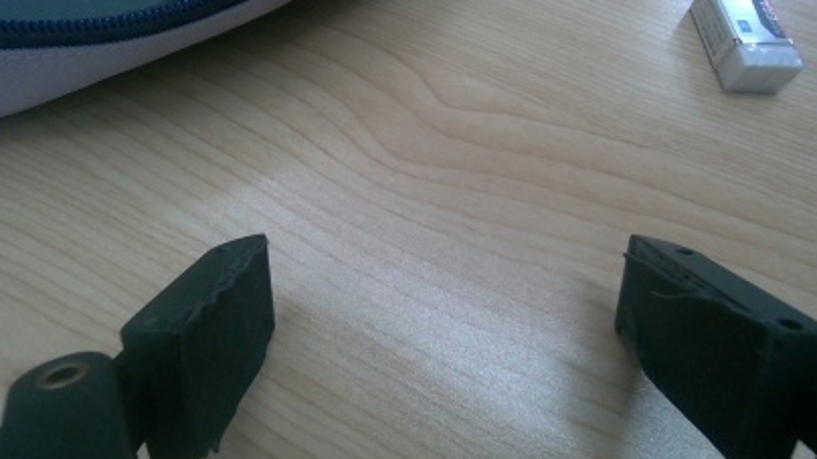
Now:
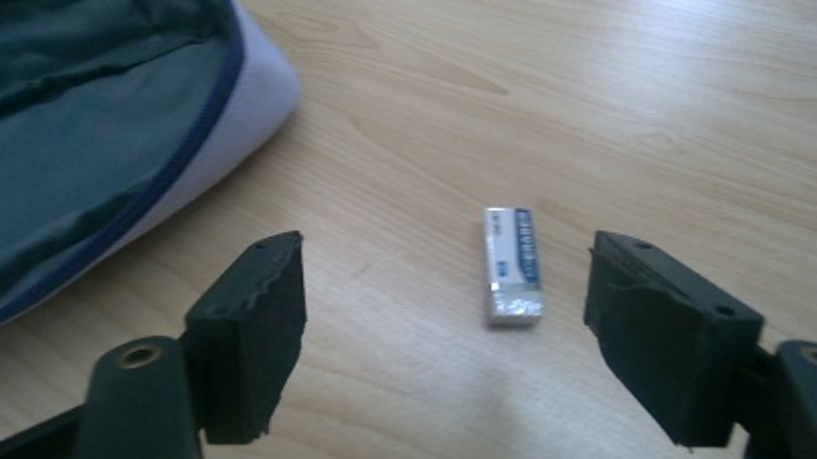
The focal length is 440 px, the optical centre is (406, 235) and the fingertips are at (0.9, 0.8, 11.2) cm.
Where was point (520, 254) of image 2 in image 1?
[761, 15]
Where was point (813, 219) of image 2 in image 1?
out of view
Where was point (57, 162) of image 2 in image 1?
out of view
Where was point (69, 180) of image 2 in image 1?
out of view
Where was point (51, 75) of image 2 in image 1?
out of view
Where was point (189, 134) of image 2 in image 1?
out of view
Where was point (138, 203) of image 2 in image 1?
out of view
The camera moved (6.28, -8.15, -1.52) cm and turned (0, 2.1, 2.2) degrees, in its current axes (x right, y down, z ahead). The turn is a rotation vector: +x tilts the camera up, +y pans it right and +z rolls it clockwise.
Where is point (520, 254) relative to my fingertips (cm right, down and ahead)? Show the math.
In image 1: (761, 15)
Lens distortion: small
Without the rotation = (761, 15) rotated by (0, -2.1, -2.2) degrees = (727, 8)
Disparity in y = 8 - 254 = -246 px
Pixels from centre = 8 - 235 = -227 px
Depth = (focal length × move down - pixels from centre × move ahead) / disparity = (440 × (-8.15) - (-227) × (-1.52)) / (-246) = (-3586 - 345.04) / (-246) = -3931.04 / (-246) = 16.0 cm
Right of the camera = (x - centre x) × depth / focal length = (520 - 406) × 16.0 / 440 = 4.1 cm
Down from the camera = (y - centre y) × depth / focal length = (254 - 235) × 16.0 / 440 = 0.7 cm
Offset = (right, down, depth) - fingertips = (4.1, 0.7, 16.0) - (0.9, 0.8, 11.2) = (3.2, -0.1, 4.8) cm
Between the fingers? no
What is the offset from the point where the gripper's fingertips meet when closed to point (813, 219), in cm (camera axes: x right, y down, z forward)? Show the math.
In image 1: out of view, so can't triangulate
Depth ≈ 17.9 cm
Right of the camera ≈ 16.7 cm
Down from the camera ≈ -0.7 cm
Offset = (right, down, depth) - fingertips = (16.7, -0.7, 17.9) - (0.9, 0.8, 11.2) = (15.8, -1.5, 6.7) cm
Between the fingers? no
